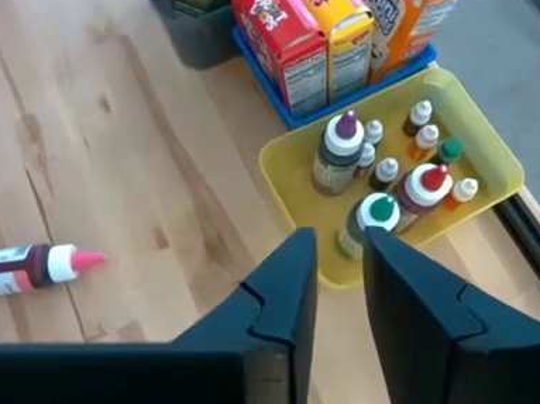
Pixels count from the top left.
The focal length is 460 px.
Input: If this photo were rotated a quarter turn anticlockwise, which part would the yellow bin near (x=487, y=162) end up in, top or bottom?
Output: Top
Input: Which side edge of the frame is the yellow bin near (x=487, y=162) farthest from: right or left?
Output: Left
